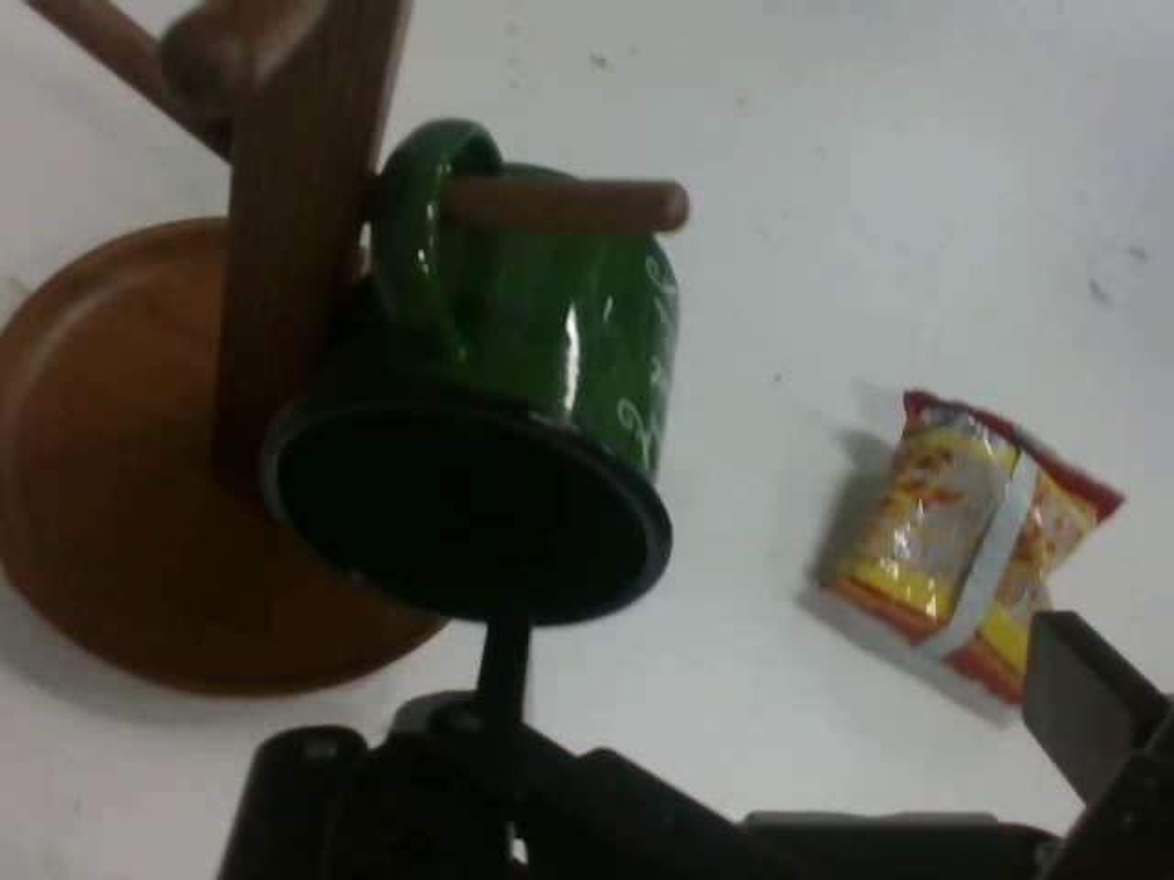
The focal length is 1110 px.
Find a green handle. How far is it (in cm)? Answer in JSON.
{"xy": [409, 239], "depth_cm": 20.4}
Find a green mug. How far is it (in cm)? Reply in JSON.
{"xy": [466, 453], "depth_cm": 28.0}
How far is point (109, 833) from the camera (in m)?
0.28
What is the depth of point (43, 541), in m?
0.29
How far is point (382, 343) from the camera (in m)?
0.22
